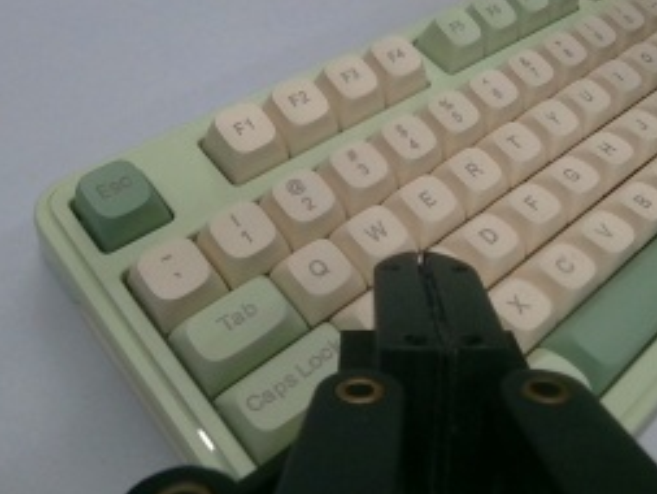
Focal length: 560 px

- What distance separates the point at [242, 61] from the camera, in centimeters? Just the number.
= 23.6
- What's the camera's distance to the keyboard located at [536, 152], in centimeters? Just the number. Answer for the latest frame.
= 16.8
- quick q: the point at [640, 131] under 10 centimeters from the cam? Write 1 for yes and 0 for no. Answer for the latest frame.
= 0
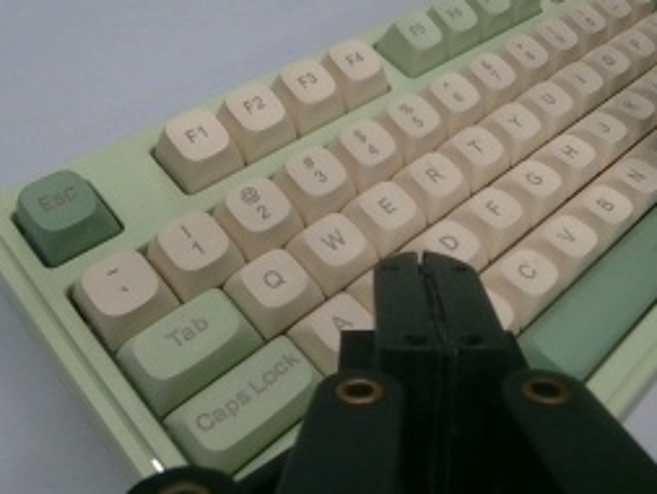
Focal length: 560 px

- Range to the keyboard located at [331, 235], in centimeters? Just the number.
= 14.4
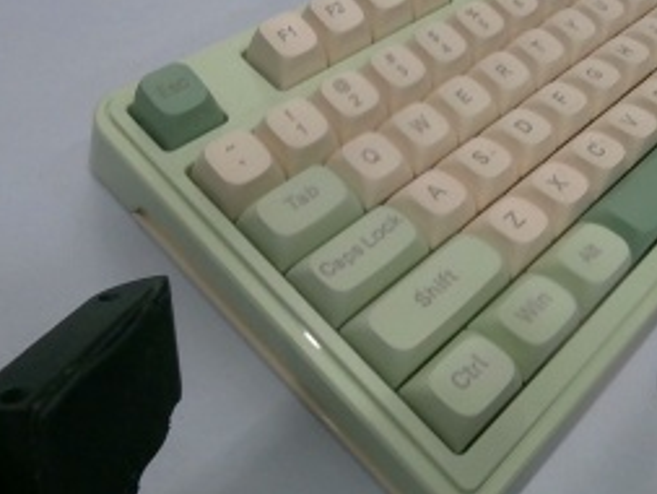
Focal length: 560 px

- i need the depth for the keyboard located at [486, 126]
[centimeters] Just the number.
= 16.4
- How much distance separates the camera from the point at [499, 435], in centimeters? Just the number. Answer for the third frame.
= 11.5
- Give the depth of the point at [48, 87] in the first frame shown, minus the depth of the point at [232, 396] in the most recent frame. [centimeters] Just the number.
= 8.0
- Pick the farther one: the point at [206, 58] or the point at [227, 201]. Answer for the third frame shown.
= point at [206, 58]
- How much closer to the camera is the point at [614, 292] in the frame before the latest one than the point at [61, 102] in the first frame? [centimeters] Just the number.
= 7.3
